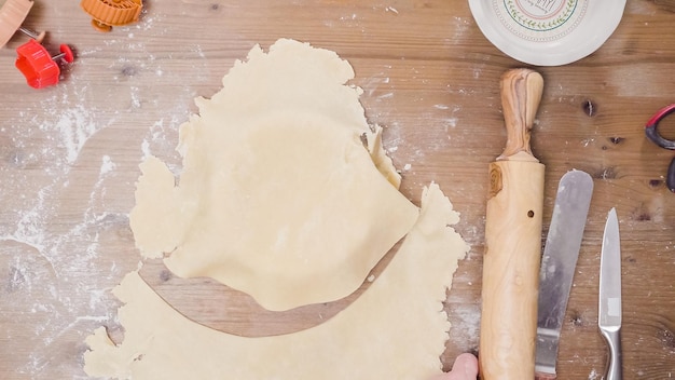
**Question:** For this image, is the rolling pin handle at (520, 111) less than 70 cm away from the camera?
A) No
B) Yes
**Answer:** A

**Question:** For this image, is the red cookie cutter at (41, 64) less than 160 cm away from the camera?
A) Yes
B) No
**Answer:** A

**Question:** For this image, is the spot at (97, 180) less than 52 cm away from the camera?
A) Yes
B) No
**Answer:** B

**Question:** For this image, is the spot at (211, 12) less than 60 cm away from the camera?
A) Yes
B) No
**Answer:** B

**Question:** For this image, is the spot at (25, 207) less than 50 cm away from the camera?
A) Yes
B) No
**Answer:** B

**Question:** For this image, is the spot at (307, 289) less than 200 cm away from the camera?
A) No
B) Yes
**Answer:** B

